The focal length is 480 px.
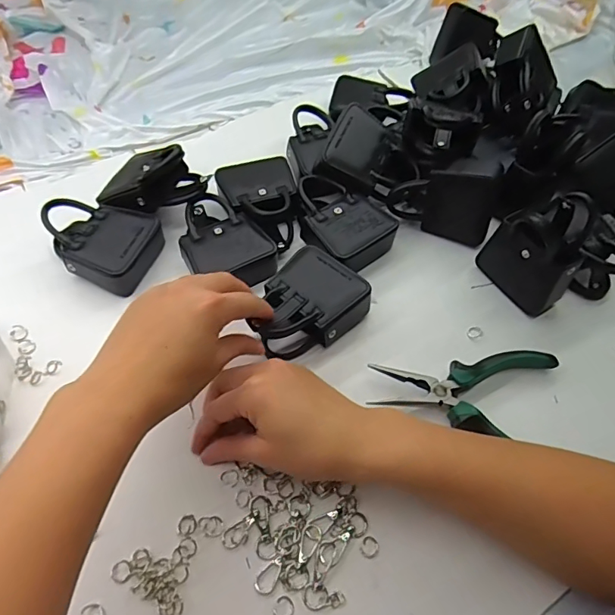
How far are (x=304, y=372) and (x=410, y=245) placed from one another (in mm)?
203

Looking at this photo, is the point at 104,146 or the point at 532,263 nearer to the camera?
the point at 532,263

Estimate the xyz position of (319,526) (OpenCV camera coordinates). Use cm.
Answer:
(0.8, 14.9, 32.8)

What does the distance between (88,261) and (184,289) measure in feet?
0.497

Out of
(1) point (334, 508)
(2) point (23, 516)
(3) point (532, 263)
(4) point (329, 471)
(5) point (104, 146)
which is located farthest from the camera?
(5) point (104, 146)

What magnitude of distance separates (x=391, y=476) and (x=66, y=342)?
28.8 cm

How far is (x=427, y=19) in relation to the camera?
2.311 feet

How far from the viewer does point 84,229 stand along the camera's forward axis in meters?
0.430

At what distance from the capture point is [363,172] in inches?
18.09

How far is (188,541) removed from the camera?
0.322 m

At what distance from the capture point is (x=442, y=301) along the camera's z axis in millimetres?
449

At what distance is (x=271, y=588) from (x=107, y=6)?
30.96 inches

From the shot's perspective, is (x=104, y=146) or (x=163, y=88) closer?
(x=104, y=146)

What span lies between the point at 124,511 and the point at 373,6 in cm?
72.3

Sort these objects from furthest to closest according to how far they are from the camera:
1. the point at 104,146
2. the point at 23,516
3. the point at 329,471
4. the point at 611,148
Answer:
1. the point at 104,146
2. the point at 611,148
3. the point at 329,471
4. the point at 23,516

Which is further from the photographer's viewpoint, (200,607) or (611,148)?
(611,148)

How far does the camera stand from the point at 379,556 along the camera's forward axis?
1.059 ft

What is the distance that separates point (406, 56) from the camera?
67.1cm

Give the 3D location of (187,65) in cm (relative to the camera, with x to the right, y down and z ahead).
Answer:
(-15.8, -31.9, 63.4)

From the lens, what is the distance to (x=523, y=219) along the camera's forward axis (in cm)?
38.4

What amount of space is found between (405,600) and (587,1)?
893mm

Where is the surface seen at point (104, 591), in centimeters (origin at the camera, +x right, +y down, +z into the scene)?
(-12.8, 17.9, 30.3)

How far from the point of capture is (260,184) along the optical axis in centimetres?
47.1
